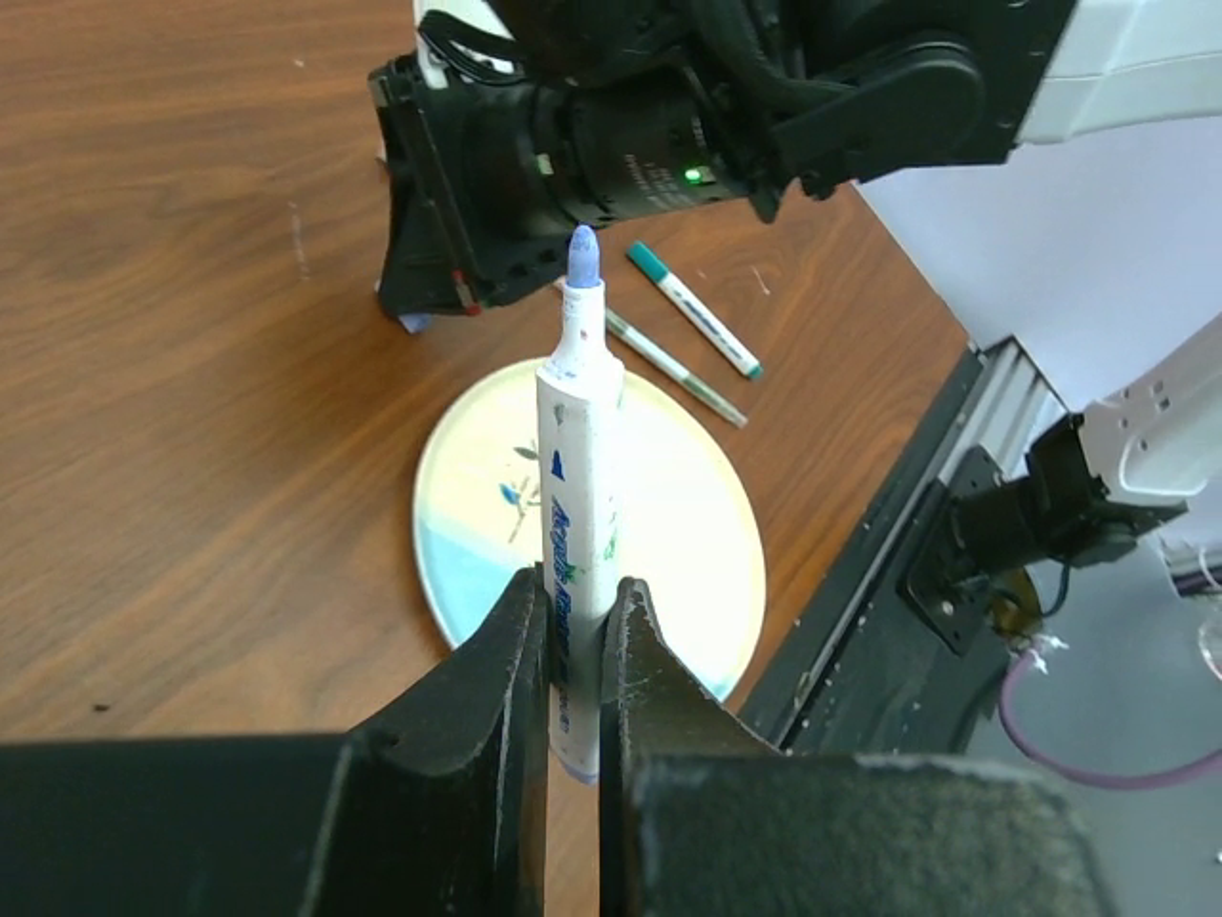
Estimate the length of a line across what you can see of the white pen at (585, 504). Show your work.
True span ≈ 1.3 cm
Edge pixels: (541, 504), (621, 504)
Span in pixels = 621 - 541 = 80 px
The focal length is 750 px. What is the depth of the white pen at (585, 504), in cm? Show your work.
Depth = focal length · true span / span in pixels = 750 · 1.3 / 80 = 12.2 cm
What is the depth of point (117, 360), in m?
0.304
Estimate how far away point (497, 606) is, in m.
0.122
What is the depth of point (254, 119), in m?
0.383
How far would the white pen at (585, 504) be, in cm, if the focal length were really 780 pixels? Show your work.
Depth = focal length · true span / span in pixels = 780 · 1.3 / 80 = 12.7 cm
